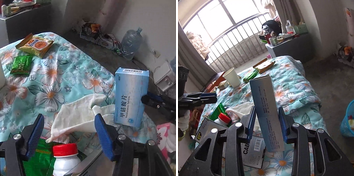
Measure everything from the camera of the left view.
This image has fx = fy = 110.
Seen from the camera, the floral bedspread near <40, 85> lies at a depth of 22 cm.
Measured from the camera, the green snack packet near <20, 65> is 21 cm away.
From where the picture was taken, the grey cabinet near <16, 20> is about 57 cm away.
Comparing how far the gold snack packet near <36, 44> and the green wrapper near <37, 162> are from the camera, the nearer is the green wrapper.
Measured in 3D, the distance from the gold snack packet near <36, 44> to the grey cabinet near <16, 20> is 63 cm.
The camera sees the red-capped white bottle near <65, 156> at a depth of 13 cm.
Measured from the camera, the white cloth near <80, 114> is 22 cm away.
